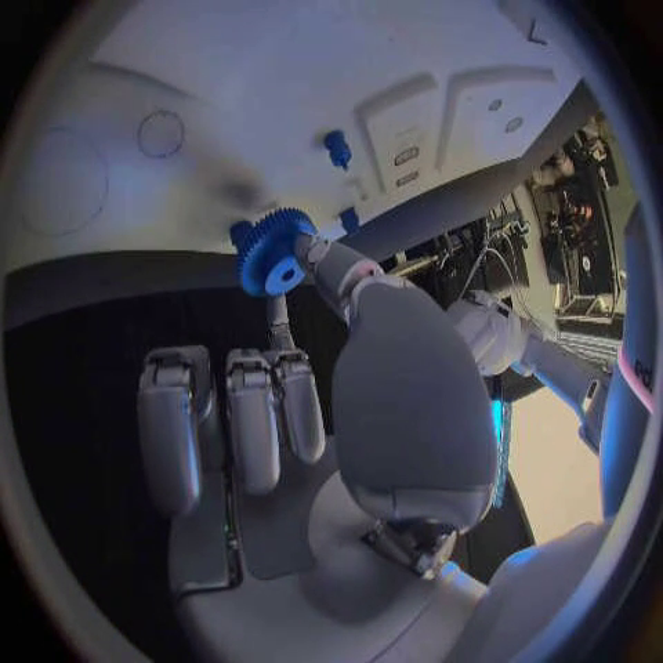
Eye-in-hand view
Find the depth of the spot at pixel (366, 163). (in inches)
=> about 5.3in
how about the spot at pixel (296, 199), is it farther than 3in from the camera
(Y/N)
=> Y
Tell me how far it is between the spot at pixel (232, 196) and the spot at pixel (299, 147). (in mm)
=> about 55mm
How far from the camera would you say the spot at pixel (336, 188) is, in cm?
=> about 15.8cm
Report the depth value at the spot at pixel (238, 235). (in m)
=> about 0.137m
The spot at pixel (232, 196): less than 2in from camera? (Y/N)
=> N
